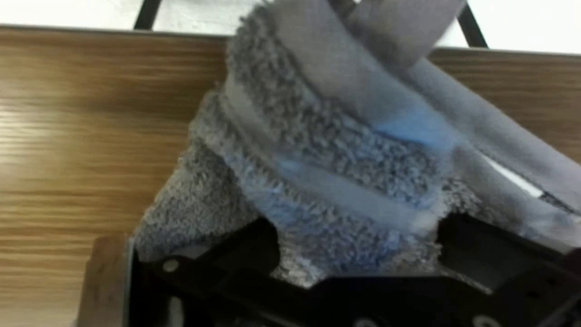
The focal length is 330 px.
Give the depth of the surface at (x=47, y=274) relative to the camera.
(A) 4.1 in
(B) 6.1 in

B

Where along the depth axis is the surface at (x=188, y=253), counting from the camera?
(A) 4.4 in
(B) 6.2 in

A

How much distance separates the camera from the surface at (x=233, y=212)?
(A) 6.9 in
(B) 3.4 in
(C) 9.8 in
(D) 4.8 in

D

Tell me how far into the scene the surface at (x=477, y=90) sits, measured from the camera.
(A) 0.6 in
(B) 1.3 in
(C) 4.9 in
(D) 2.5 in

C

